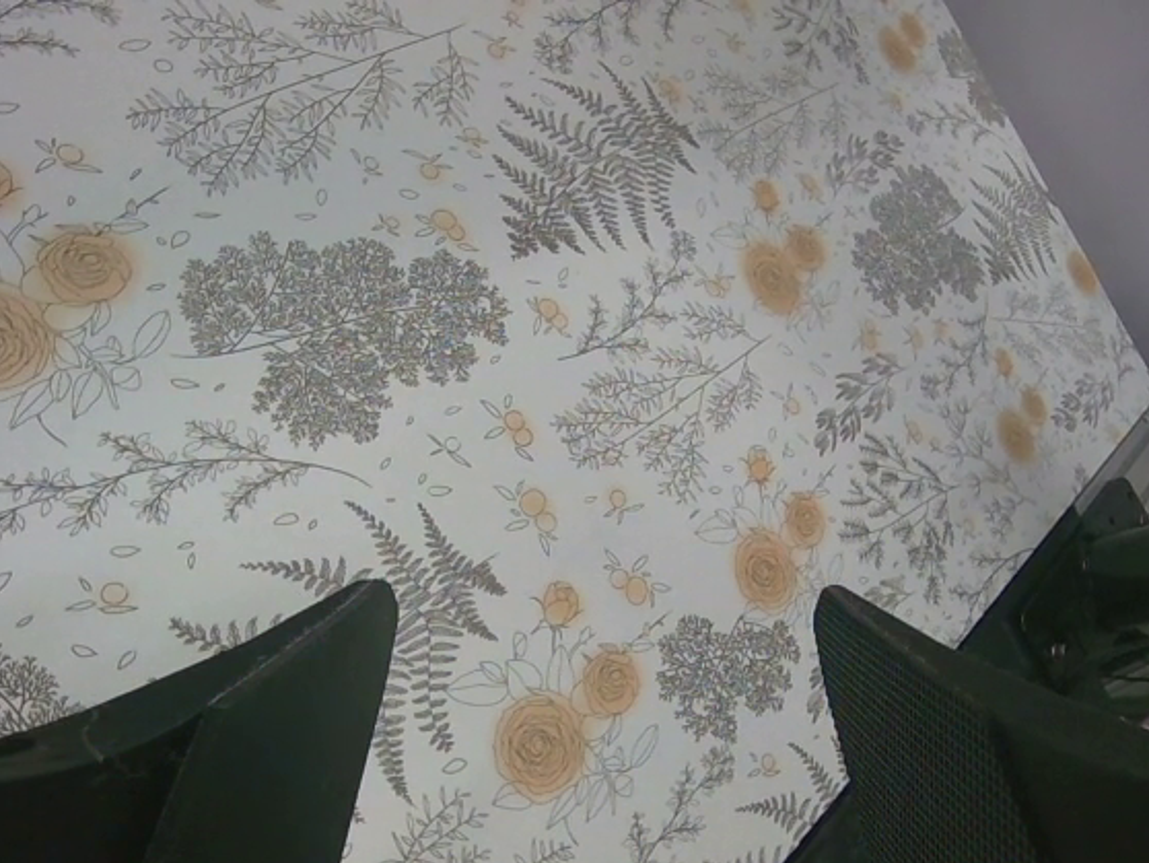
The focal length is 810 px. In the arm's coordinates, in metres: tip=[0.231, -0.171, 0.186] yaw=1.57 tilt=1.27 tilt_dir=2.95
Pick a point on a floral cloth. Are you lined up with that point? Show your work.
Floral cloth: at (614, 328)
Where the gripper would land if lowered vertically: (353, 688)
Offset right in the image ≈ 0.105 m
Offset up in the image ≈ 0.176 m
Image right, in the arm's axes = (cos(yaw), sin(yaw)) = (cos(1.57), sin(1.57)) = (0.001, 1.000)
Image up, in the arm's axes = (-sin(yaw), cos(yaw)) = (-1.000, 0.001)
Move = offset right × image right + offset up × image up = 0.105 × (0.001, 1.000) + 0.176 × (-1.000, 0.001) = (-0.176, 0.105) m
Target = tip + move = (0.231, -0.171) + (-0.176, 0.105) = (0.055, -0.066) m
Length of the move = √((-0.176)² + 0.105²) = 0.205 m
Lined up (within 0.02 m)? 0.205 ≥ 0.02, so no
